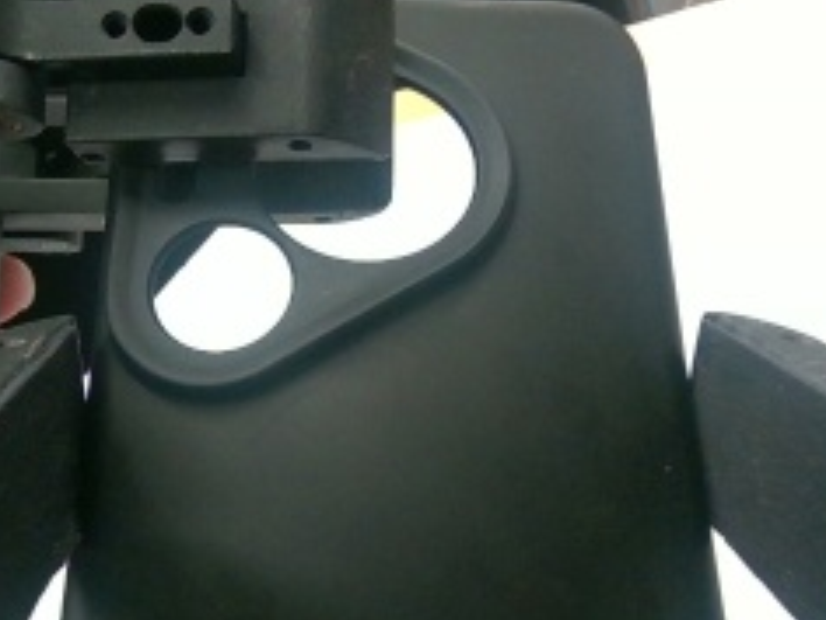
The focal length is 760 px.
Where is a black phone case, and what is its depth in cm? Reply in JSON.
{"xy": [390, 604], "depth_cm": 8.0}
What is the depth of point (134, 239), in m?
0.097
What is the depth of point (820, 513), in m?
0.071
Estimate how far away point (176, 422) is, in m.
0.084
